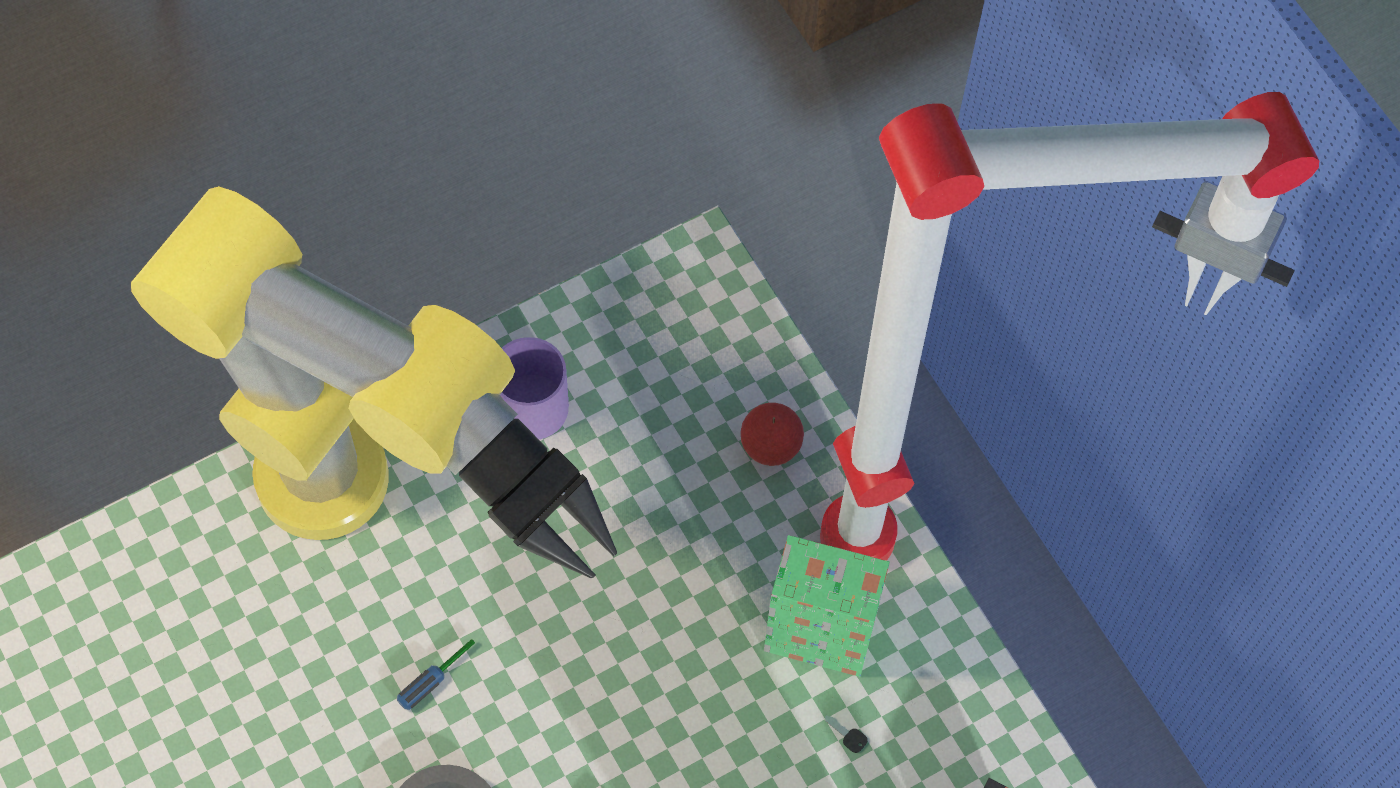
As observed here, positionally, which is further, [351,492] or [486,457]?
[351,492]

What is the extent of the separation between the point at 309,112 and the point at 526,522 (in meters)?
1.483

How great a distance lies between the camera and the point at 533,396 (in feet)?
8.381

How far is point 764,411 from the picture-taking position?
249.4 centimetres

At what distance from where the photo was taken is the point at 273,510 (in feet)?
8.078

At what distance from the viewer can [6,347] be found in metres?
3.339

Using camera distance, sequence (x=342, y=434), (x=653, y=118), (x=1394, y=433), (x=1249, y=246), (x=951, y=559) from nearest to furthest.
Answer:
(x=1249, y=246) → (x=1394, y=433) → (x=342, y=434) → (x=951, y=559) → (x=653, y=118)

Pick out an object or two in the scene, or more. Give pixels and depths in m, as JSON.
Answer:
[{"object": "box", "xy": [824, 605], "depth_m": 2.292}, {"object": "key", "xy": [849, 736], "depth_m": 2.407}]

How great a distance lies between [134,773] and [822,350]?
1295mm

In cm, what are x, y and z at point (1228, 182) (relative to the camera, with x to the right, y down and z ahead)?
(43.8, -17.5, 201.0)

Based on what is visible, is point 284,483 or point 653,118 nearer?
point 284,483

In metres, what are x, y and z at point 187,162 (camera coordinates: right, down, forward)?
(-0.733, -0.331, 3.467)

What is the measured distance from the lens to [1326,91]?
205.8cm

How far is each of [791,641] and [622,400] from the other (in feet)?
1.102

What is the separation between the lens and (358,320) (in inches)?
84.45

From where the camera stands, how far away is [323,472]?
240.4cm

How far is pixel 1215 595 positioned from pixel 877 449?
72.8cm

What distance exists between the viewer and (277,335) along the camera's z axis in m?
2.136
